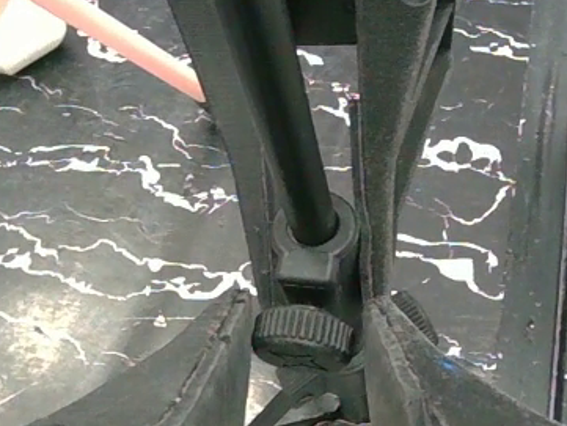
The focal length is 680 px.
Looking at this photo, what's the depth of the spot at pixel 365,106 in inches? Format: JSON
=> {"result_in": 5.5}
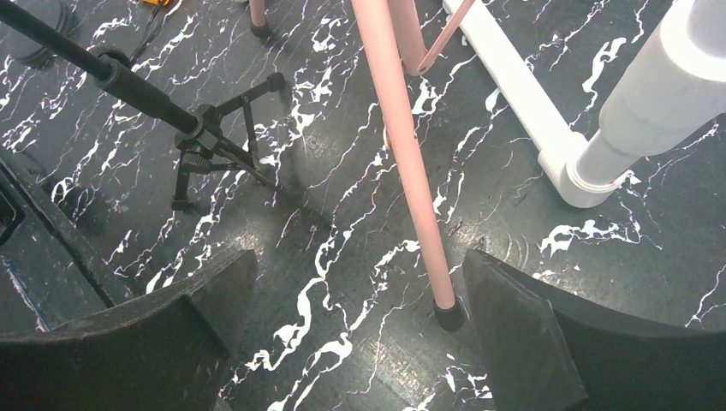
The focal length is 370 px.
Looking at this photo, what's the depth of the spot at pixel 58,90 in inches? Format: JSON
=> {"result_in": 19.4}
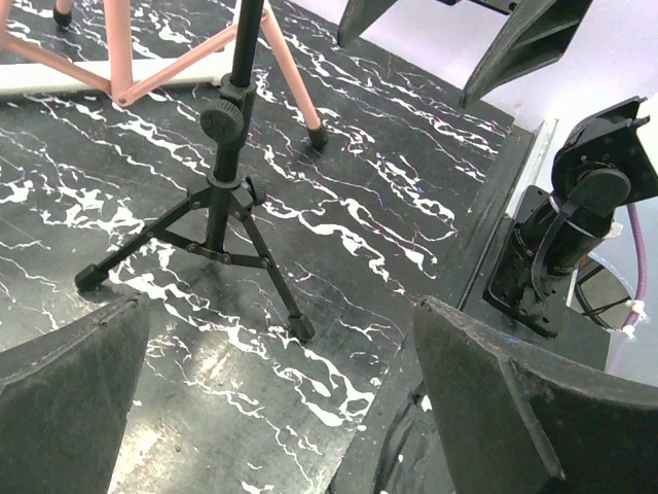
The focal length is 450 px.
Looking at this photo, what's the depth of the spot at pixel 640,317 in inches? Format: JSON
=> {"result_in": 18.0}
